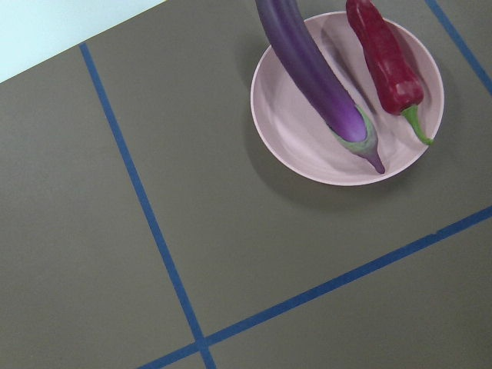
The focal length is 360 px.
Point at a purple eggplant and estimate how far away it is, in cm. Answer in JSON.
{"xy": [294, 46], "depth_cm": 35.7}
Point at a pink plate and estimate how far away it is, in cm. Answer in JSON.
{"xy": [293, 131], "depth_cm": 40.0}
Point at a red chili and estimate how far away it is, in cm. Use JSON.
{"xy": [398, 88], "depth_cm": 36.5}
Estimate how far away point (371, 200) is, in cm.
38.2
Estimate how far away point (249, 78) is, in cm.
42.6
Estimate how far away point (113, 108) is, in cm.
44.1
